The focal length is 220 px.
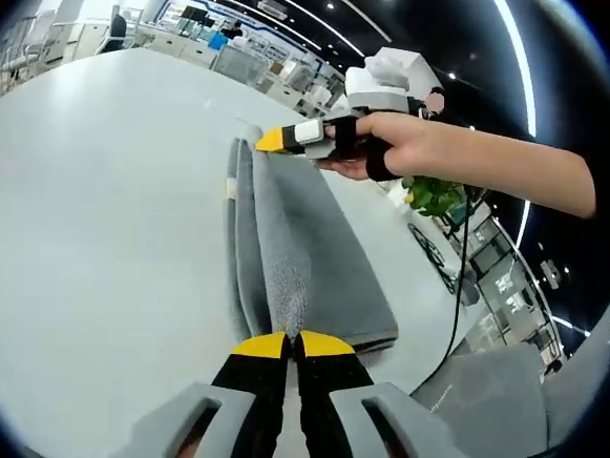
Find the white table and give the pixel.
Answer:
(88, 249)

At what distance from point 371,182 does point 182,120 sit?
0.739 metres

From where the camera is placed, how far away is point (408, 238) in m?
0.644

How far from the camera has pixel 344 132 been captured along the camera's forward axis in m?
0.212

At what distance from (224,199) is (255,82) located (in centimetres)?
251.1

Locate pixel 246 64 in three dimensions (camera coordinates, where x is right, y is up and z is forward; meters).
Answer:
(-0.627, 1.786, 1.878)

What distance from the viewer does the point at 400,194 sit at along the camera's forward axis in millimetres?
836

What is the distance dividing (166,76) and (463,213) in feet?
7.492

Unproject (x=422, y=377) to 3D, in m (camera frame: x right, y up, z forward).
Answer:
(0.164, -0.204, 0.226)

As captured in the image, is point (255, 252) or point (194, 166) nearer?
point (255, 252)

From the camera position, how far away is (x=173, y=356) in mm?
102

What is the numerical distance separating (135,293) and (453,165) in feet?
0.865

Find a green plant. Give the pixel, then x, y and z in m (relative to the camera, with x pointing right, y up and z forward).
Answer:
[435, 194], at (0.478, 0.126, 0.713)

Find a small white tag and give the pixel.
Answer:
[231, 188]

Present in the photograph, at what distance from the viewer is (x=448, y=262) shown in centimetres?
93.5

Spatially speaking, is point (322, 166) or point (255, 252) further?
point (322, 166)

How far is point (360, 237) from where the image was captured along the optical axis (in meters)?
0.394

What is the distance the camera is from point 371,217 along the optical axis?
1.729ft

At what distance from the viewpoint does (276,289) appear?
134 millimetres

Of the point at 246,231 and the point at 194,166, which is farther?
the point at 194,166

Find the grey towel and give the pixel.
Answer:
[288,249]
